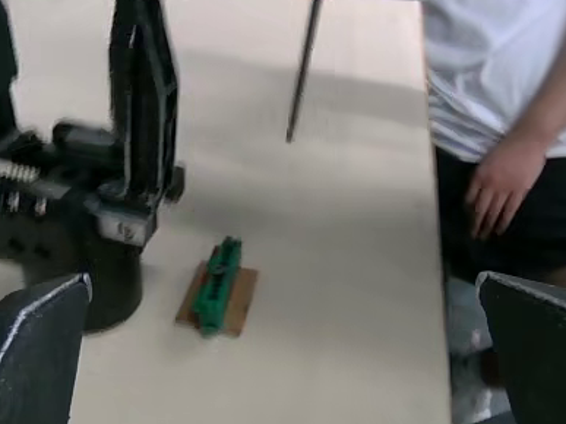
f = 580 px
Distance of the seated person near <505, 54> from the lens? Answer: 0.851 metres.
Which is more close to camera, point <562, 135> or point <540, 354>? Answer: Point <540, 354>.
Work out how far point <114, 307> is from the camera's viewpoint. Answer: 0.222 metres.
